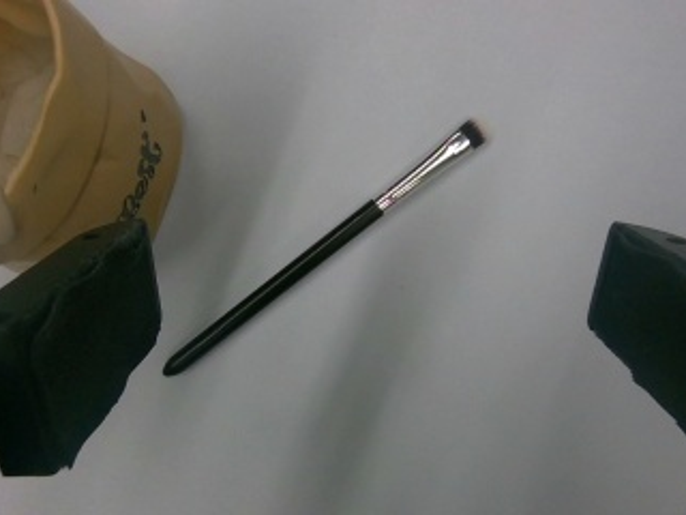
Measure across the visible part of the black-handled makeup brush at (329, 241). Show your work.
Actual span ≈ 14.9 cm
Edge pixels: (165, 367), (479, 128)
Span in the image = √((479 − 165)² + (367 − 128)²) = 395 px
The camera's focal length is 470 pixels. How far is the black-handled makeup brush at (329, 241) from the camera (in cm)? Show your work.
Distance from the camera = focal length × actual span ÷ span in the image = 470 × 14.9 ÷ 395 = 17.7 cm
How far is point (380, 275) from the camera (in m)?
0.177
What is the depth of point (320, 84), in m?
0.177
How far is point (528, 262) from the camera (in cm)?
17.3
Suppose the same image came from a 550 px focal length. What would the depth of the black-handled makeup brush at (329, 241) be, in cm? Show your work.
Distance from the camera = focal length × actual span ÷ span in the image = 550 × 14.9 ÷ 395 = 20.7 cm
